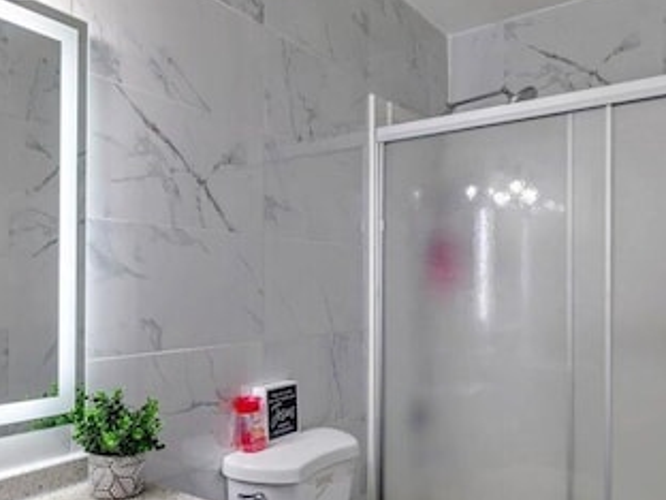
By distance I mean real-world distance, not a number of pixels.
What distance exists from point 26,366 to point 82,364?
0.36 feet

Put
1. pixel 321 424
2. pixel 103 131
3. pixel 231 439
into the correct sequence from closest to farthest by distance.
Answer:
1. pixel 103 131
2. pixel 231 439
3. pixel 321 424

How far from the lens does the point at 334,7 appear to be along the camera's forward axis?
202cm

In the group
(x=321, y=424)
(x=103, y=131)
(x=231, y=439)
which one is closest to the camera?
(x=103, y=131)

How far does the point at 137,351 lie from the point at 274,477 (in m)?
0.45

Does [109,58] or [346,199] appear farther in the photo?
[346,199]

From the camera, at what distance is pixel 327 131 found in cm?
196

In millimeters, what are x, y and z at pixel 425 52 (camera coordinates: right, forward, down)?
(384, 2618, -828)

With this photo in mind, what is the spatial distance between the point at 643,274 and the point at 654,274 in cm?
3

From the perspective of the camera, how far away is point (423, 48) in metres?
2.60

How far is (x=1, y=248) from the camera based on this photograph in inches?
42.1

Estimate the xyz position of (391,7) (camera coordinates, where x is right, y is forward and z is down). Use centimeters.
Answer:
(22, 237, -92)

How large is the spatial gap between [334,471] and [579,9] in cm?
207

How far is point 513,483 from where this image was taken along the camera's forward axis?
1.89 metres

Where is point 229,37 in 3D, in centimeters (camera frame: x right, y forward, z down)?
(-28, 158, -55)

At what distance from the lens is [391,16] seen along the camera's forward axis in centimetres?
237

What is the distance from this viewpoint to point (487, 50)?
272cm

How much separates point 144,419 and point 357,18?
1589 mm

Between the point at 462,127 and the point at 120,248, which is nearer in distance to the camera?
the point at 120,248

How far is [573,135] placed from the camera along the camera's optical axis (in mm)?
1866

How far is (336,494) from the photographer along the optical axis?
5.19 feet

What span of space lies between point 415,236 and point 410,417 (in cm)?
65

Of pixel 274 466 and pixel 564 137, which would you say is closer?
pixel 274 466
